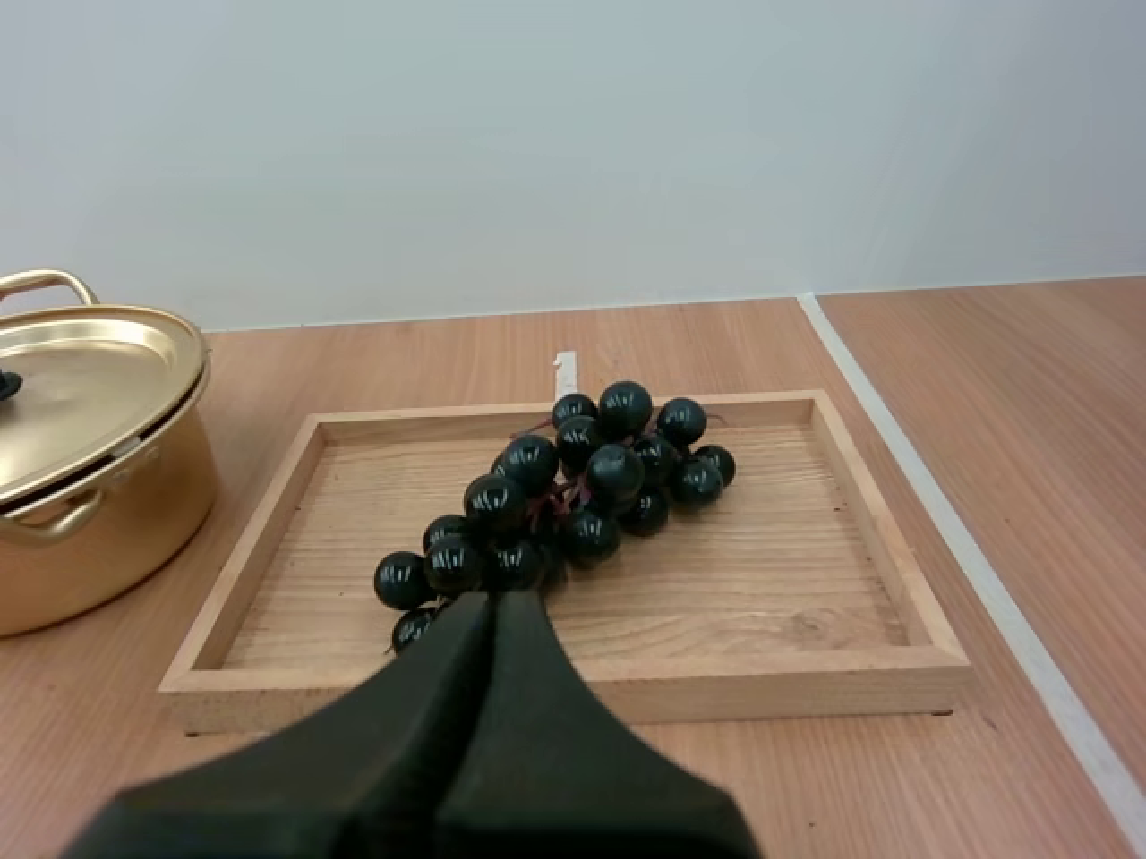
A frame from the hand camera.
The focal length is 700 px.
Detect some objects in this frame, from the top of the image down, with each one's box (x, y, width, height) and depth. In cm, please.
gold metal pot: [0, 270, 217, 365]; 25.3 cm
black grape bunch: [374, 381, 362, 272]; 26.3 cm
wooden tray: [161, 392, 810, 340]; 26.1 cm

